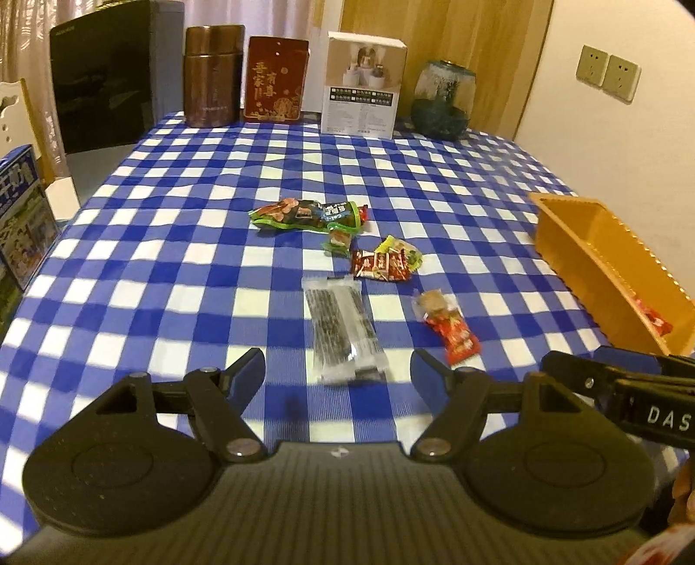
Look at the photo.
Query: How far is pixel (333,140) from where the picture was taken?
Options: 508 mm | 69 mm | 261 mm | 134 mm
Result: 508 mm
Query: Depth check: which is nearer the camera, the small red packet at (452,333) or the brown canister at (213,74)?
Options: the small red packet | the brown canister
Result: the small red packet
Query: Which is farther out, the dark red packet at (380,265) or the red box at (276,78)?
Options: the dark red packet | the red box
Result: the red box
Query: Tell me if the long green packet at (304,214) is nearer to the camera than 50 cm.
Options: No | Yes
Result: Yes
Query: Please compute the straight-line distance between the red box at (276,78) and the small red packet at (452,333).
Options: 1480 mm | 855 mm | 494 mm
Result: 494 mm
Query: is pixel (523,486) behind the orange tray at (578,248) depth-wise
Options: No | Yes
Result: No
